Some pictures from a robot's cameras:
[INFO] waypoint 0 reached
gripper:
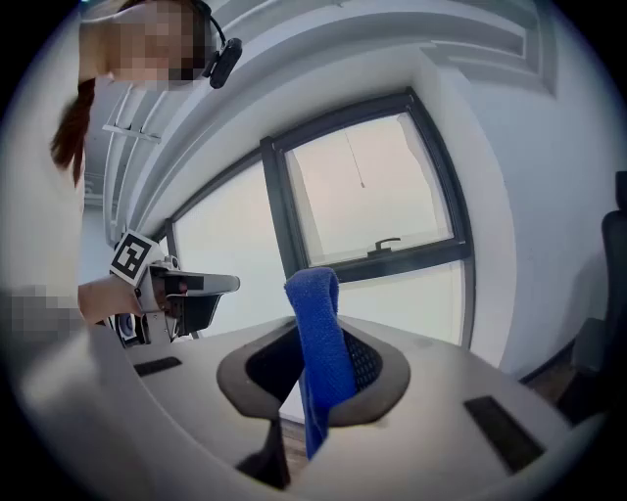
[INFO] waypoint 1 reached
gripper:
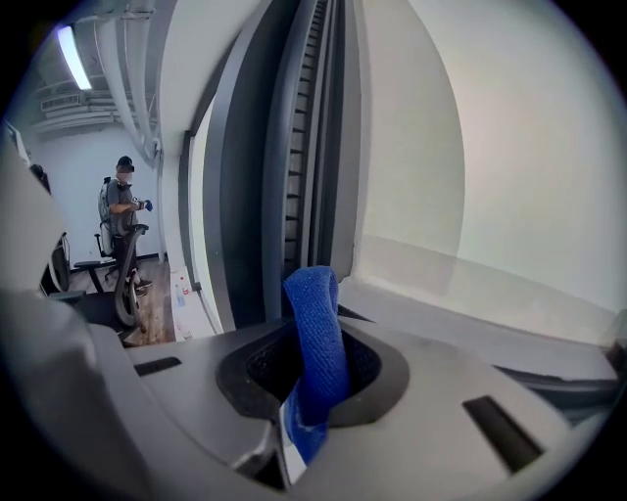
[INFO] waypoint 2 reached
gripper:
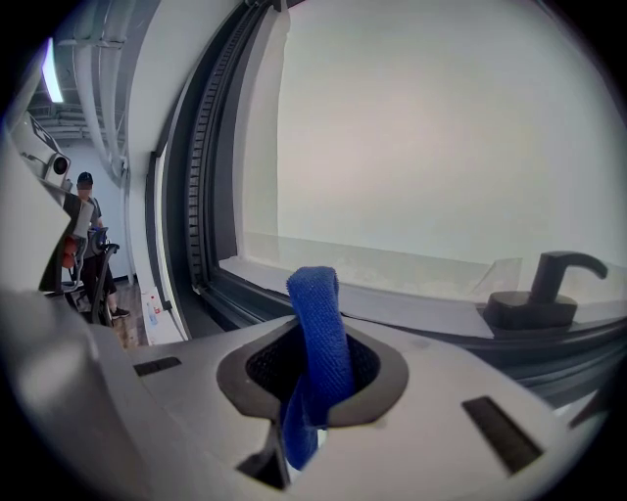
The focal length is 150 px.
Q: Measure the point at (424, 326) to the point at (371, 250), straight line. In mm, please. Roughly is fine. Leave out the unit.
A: 82
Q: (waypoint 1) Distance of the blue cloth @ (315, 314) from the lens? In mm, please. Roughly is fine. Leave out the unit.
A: 70
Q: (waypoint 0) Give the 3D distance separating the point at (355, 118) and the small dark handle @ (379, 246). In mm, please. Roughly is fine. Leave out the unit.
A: 678
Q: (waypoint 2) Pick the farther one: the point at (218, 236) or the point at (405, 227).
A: point at (218, 236)
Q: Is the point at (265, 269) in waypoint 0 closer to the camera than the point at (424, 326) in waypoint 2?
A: no
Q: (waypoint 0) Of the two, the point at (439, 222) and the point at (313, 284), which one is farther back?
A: point at (439, 222)
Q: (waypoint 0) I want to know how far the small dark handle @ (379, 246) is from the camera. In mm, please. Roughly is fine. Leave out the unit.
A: 688
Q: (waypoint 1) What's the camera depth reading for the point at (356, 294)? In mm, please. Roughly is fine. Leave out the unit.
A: 122
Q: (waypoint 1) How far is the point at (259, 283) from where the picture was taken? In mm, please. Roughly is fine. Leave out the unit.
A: 116
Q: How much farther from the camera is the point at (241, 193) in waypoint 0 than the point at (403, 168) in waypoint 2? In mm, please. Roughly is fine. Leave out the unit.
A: 822
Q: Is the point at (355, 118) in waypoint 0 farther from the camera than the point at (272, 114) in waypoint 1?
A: yes
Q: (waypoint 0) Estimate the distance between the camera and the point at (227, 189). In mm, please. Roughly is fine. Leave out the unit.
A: 980
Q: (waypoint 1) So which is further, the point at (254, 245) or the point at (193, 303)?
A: point at (193, 303)
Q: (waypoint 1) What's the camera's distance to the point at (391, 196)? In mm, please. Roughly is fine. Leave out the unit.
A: 118
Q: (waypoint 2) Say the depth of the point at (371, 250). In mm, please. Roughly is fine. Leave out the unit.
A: 141
